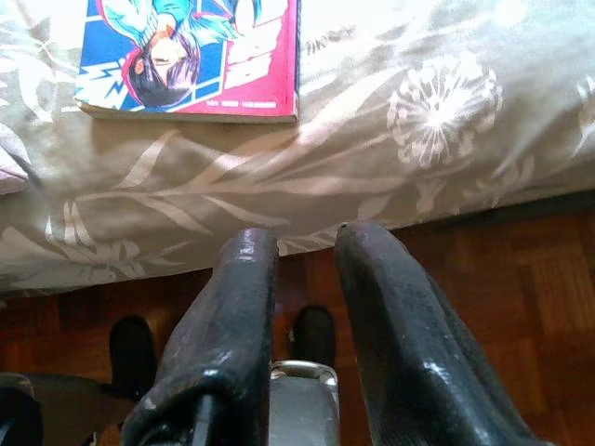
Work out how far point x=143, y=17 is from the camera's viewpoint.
about 28.7 cm
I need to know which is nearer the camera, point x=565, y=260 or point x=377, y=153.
point x=377, y=153
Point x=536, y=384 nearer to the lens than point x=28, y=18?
no
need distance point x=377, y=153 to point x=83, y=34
about 25.1 cm
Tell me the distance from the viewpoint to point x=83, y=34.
about 28.8 cm
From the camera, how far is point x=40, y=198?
about 29.5 cm
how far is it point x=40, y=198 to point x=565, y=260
about 84.1 cm
